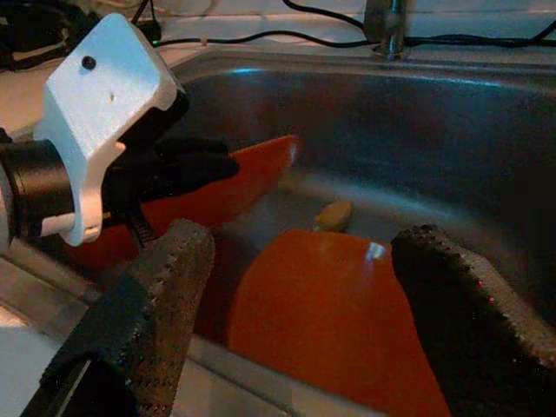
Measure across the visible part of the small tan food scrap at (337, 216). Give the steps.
Physical span ≈ 4.5 cm
Edges: (317, 215), (351, 217)
Span in the image = √((351 - 317)² + (217 - 215)²) = 34 px
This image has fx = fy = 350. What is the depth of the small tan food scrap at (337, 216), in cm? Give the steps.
Depth = focal length × physical span / span in the image = 350 × 4.5 / 34 = 46.3 cm
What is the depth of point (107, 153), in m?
0.14
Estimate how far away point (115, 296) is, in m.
0.07
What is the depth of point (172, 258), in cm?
7.7
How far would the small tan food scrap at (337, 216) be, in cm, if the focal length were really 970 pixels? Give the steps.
Depth = focal length × physical span / span in the image = 970 × 4.5 / 34 = 128.4 cm
